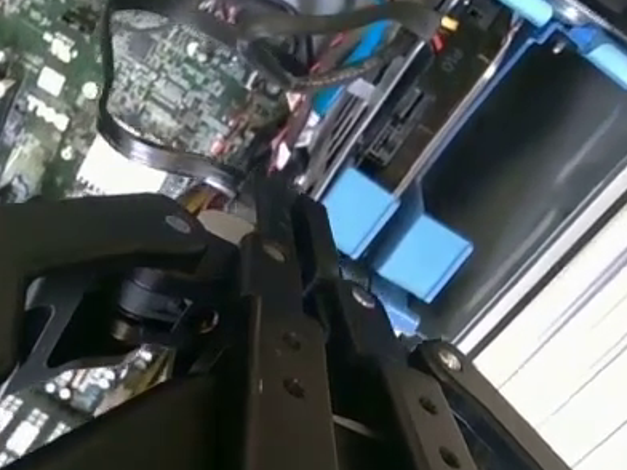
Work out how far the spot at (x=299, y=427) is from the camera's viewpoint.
0.078m from the camera.

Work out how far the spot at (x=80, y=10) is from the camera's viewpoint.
0.330m from the camera.

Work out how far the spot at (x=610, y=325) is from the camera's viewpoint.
0.395m from the camera.

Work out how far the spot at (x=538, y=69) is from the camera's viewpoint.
0.306m from the camera.

